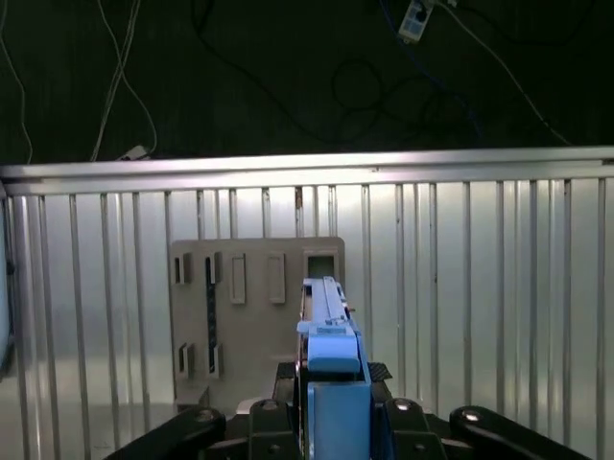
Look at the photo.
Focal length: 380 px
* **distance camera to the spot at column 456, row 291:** 45.7 cm.
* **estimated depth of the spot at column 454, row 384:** 46.1 cm.
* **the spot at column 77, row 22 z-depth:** 129.0 cm.
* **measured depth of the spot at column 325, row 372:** 13.7 cm.
